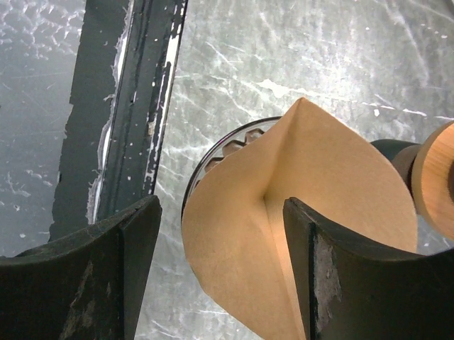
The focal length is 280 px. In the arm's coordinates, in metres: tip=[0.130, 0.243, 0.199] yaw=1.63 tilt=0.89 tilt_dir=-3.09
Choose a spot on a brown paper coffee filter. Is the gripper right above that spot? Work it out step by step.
Brown paper coffee filter: pixel (309, 159)
Going straight down, the gripper lands at: (226, 199)
Gap right in the image ≈ 0.045 m
Gap up in the image ≈ 0.021 m
Image right, in the arm's axes = (cos(yaw), sin(yaw)) = (cos(1.63), sin(1.63)) = (-0.059, 0.998)
Image up, in the arm's axes = (-sin(yaw), cos(yaw)) = (-0.998, -0.059)
Move = gap right × image right + gap up × image up = 0.045 × (-0.059, 0.998) + 0.021 × (-0.998, -0.059) = (-0.024, 0.044) m
Target = tip + move = (0.130, 0.243) + (-0.024, 0.044) = (0.106, 0.287) m
Length of the move = √((-0.024)² + 0.044²) = 0.050 m
Lined up (within 0.02 m)? 0.050 ≥ 0.02, so no
